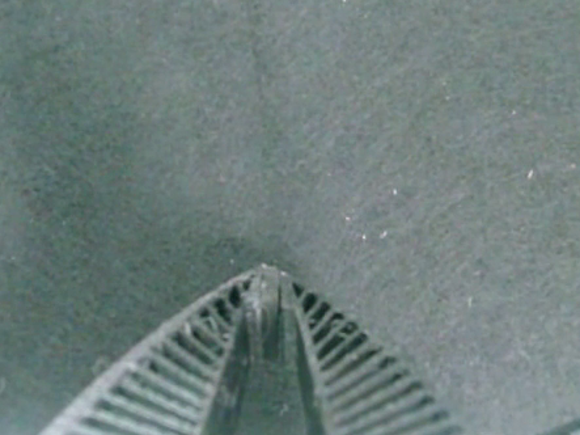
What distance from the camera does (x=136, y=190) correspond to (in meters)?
0.160

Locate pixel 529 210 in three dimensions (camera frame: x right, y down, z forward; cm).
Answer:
(5.9, -0.2, 14.3)

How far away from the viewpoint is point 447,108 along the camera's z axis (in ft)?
0.489

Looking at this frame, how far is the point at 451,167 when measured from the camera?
0.147 metres

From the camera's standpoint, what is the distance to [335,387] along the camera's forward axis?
3.75 inches

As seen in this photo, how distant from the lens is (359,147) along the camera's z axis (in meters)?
0.152

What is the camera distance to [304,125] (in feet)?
0.507

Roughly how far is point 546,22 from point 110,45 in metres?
0.117

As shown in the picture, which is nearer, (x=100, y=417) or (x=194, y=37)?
(x=100, y=417)

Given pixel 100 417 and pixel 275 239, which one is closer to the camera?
pixel 100 417

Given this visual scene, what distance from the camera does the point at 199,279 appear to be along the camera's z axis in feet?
0.506

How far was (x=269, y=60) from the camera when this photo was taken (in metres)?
0.158

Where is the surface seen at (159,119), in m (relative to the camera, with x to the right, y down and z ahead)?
(-0.035, -0.026, 0.161)

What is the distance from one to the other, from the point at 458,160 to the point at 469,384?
2.15 inches

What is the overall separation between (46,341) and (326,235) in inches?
3.06

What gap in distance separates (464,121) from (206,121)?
68 mm

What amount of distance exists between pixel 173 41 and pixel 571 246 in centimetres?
11.7

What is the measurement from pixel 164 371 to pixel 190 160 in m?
0.071

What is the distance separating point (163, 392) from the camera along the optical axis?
96 millimetres

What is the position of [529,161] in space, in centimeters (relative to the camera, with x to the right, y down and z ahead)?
(6.0, -1.4, 14.4)
